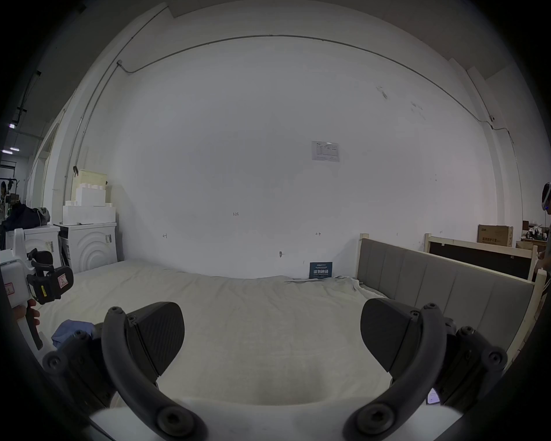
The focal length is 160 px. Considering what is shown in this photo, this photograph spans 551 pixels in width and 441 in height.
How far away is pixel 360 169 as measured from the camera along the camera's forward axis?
1.161 m

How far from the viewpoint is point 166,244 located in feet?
3.896

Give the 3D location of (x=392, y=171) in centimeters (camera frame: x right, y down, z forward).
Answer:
(101.0, -42.6, 115.4)

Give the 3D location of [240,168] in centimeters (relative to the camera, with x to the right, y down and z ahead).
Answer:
(-25.9, -38.6, 117.3)

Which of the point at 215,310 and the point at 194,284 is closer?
the point at 215,310

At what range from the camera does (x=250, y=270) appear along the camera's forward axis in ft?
3.876

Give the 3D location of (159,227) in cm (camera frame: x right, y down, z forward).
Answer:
(-99.3, 5.8, 118.8)

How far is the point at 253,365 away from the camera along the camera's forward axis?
362mm

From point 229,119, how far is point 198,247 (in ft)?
3.480

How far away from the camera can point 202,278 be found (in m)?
1.031

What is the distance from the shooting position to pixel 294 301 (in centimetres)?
78.0

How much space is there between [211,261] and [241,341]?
0.816 meters

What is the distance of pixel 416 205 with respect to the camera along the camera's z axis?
1.156 meters

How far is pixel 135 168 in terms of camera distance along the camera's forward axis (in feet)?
3.872

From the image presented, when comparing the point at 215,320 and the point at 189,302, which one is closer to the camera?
the point at 215,320

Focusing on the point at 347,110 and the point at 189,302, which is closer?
the point at 189,302

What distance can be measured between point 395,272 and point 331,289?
1.293 ft

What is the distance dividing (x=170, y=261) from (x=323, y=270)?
125.0cm

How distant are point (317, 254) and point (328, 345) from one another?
0.773 m

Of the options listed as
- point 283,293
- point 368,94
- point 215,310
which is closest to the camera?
point 215,310

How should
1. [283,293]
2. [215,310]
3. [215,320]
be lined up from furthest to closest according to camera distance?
1. [283,293]
2. [215,310]
3. [215,320]

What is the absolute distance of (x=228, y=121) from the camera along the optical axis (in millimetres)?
1165

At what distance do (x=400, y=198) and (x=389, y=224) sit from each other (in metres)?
0.267
